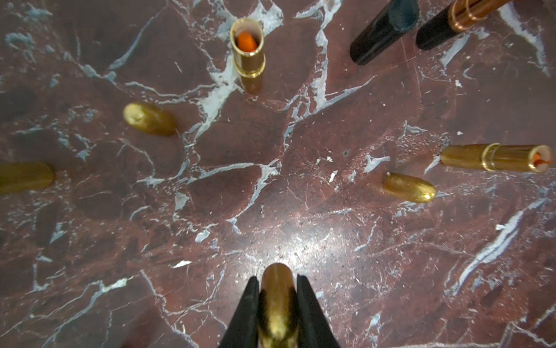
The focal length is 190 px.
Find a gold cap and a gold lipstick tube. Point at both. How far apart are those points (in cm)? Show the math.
Gold cap: pixel (408, 187), depth ≈ 15.0 cm
Gold lipstick tube: pixel (491, 157), depth ≈ 14.0 cm
Gap across the image ≈ 5.7 cm
Depth gap = 15.0 − 14.0 = 1.0 cm
Distance = √(gap across the image² + depth gap²) = √(5.7² + 1.0²) = 5.8 cm
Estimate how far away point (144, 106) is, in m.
0.115
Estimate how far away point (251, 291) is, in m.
0.081
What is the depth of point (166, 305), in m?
0.163
